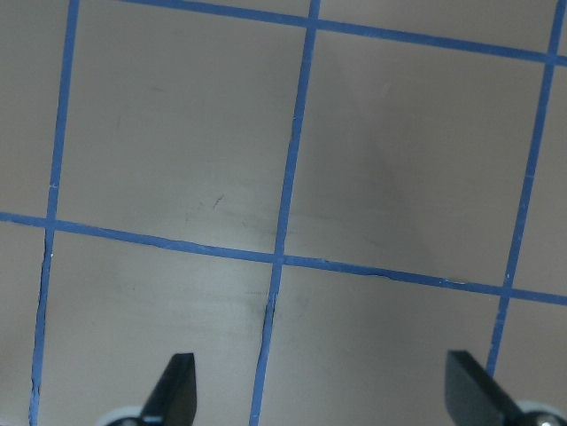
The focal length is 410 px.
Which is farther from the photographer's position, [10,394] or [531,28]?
[10,394]

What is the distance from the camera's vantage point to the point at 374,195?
42.1cm

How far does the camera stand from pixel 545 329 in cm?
43.0

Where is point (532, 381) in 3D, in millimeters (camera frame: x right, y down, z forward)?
(262, 180, 435)

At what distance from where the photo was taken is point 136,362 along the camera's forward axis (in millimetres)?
441

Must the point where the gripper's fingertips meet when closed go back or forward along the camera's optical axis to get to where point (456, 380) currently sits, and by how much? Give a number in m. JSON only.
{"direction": "back", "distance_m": 0.024}

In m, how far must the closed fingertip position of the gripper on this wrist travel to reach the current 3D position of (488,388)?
0.063

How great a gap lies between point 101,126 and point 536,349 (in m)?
0.511

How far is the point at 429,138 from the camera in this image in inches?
16.35

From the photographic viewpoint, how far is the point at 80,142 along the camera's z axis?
16.60 inches

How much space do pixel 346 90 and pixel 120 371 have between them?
381mm

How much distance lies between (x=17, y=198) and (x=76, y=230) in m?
0.070

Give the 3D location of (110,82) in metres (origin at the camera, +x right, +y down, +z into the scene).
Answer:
(-0.180, -0.132, 0.416)

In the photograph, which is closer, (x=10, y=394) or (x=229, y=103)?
(x=229, y=103)

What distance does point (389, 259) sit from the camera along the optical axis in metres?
0.427

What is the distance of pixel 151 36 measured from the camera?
0.411m

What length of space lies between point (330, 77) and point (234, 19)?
0.366ft

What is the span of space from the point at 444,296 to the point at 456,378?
1.029 ft

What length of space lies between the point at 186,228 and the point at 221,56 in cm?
17.8

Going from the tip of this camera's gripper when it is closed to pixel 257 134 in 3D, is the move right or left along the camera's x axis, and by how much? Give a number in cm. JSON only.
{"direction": "left", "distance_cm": 4.3}

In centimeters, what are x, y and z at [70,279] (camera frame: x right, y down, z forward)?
(-23.0, 7.1, 43.4)

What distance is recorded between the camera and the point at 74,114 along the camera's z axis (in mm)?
419

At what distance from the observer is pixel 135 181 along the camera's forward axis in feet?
1.391

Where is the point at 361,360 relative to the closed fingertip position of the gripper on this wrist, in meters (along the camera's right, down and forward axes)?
(0.067, 0.099, 0.276)
